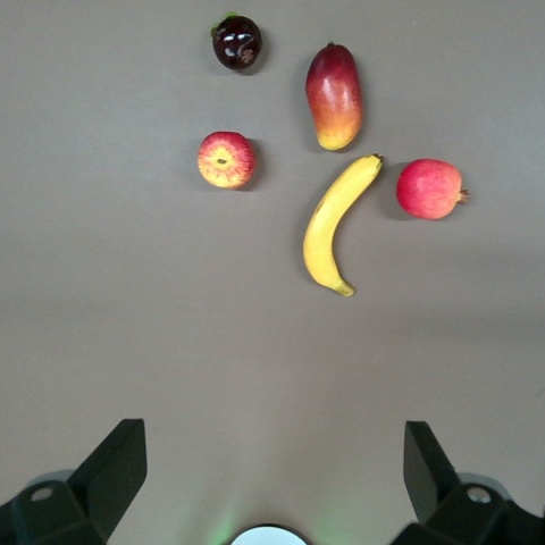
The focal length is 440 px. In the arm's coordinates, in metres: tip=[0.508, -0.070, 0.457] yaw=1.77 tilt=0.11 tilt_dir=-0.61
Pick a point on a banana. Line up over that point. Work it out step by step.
Banana: pixel (335, 221)
Where the gripper would land: (319, 271)
Offset right in the image ≈ 0.022 m
Offset up in the image ≈ 0.065 m
Image right, in the arm's axes = (cos(yaw), sin(yaw)) = (cos(1.77), sin(1.77)) = (-0.198, 0.980)
Image up, in the arm's axes = (-sin(yaw), cos(yaw)) = (-0.980, -0.198)
Move = offset right × image right + offset up × image up = 0.022 × (-0.198, 0.980) + 0.065 × (-0.980, -0.198) = (-0.068, 0.009) m
New position = tip + move = (0.508, -0.070) + (-0.068, 0.009) = (0.440, -0.061) m
Length of the move = √((-0.068)² + 0.009²) = 0.069 m
Lined up before moving (within 0.02 m)? 0.069 ≥ 0.02, so no
